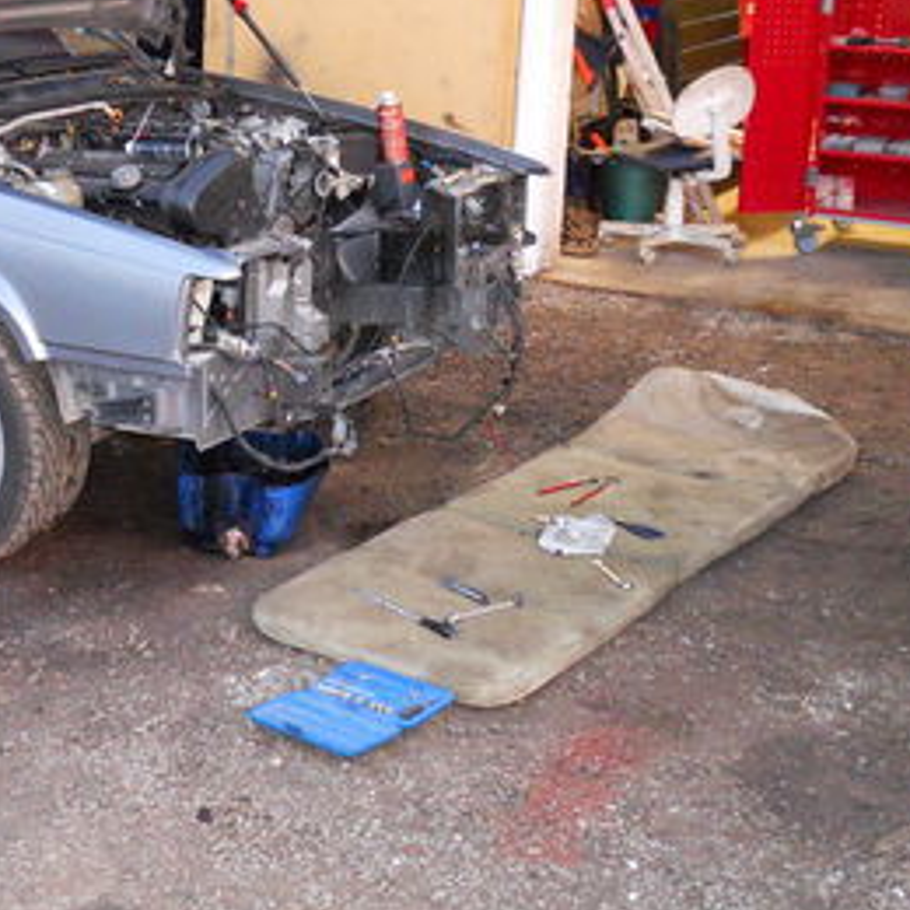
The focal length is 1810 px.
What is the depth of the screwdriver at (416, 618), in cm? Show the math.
Edge pixels: (367, 597), (459, 631)
Physical size across the line of sight ≈ 20.1 cm
Size in the image = √((459 - 367)² + (631 - 597)²) = 98 px
Depth = focal length · physical size / size in the image = 1810 · 20.1 / 98 = 371.2 cm
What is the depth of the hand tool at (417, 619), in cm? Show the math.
Edge pixels: (367, 598), (459, 630)
Physical size across the line of sight ≈ 19.9 cm
Size in the image = √((459 - 367)² + (630 - 598)²) = 97 px
Depth = focal length · physical size / size in the image = 1810 · 19.9 / 97 = 371.3 cm
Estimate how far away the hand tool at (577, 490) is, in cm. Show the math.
Edge pixels: (536, 493), (616, 484)
Physical size across the line of sight ≈ 19.7 cm
Size in the image = √((616 - 536)² + (493 - 484)²) = 81 px
Depth = focal length · physical size / size in the image = 1810 · 19.7 / 81 = 440.2 cm
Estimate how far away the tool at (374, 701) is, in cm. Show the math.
Edge pixels: (318, 689), (445, 694)
Physical size across the line of sight ≈ 24.4 cm
Size in the image = √((445 - 318)² + (694 - 689)²) = 127 px
Depth = focal length · physical size / size in the image = 1810 · 24.4 / 127 = 347.7 cm
